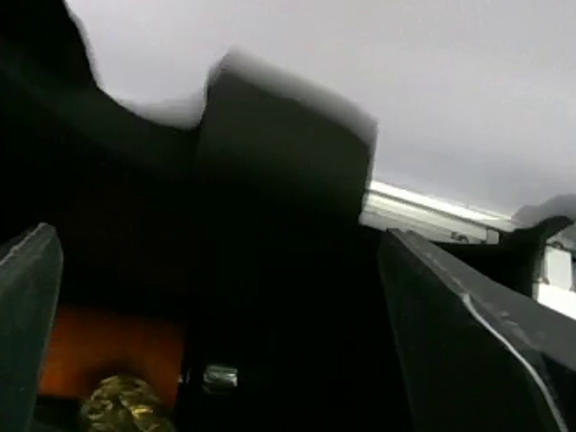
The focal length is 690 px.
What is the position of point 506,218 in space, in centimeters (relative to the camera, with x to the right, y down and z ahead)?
(18.3, 0.1, 59.4)

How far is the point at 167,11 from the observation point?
0.51 m

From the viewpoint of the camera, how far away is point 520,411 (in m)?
0.09

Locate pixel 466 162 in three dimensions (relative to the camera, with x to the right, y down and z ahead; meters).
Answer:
(0.145, -0.045, 0.572)

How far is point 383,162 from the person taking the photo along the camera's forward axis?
59.3 cm

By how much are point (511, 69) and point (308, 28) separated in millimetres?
146

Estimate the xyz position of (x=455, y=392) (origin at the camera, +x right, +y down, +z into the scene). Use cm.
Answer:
(2.6, 2.7, 11.1)

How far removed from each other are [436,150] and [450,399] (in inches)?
18.55

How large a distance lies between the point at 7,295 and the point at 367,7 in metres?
0.40

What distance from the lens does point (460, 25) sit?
18.37 inches

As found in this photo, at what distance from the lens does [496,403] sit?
9.5 centimetres

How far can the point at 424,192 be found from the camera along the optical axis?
59.6 centimetres

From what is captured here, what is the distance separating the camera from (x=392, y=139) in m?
0.57

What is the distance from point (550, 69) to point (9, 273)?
1.463 feet

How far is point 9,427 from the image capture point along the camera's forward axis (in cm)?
11.6

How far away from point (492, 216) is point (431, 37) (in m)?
0.18

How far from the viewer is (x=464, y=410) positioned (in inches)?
4.22
